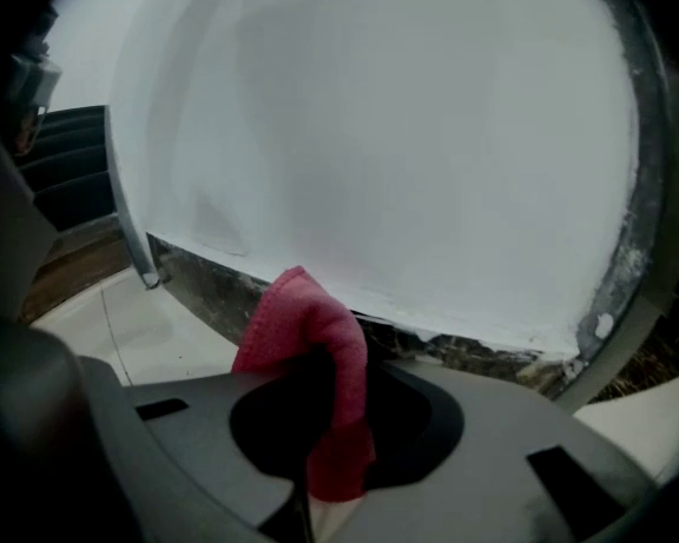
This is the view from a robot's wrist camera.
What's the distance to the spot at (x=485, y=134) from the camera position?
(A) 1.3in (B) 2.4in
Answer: B
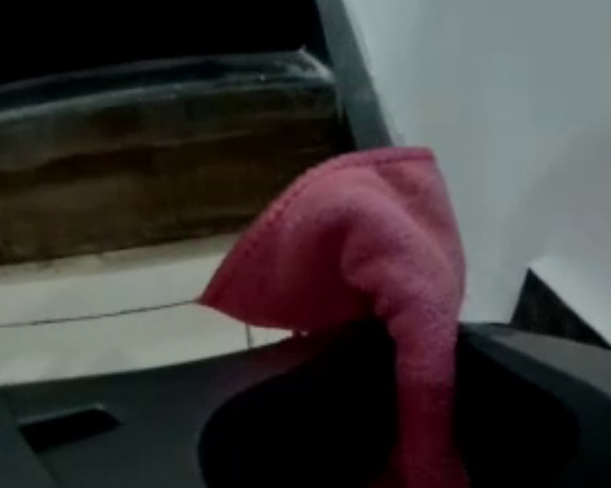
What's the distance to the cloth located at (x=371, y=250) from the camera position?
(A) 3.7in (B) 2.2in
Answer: A
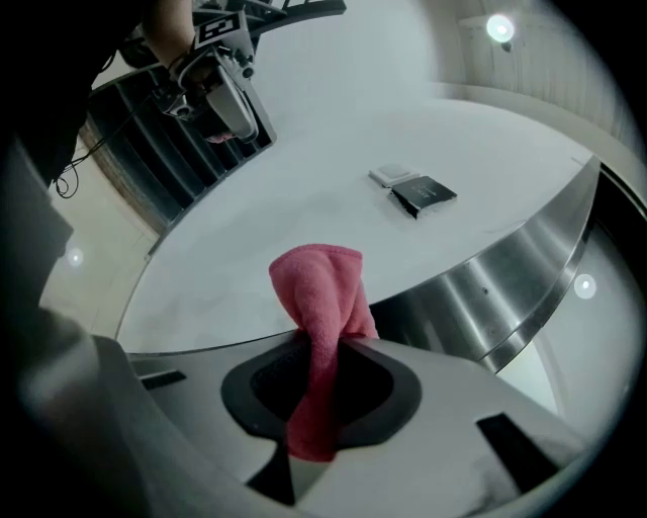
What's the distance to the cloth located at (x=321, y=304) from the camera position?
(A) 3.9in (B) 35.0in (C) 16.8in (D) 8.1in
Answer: A
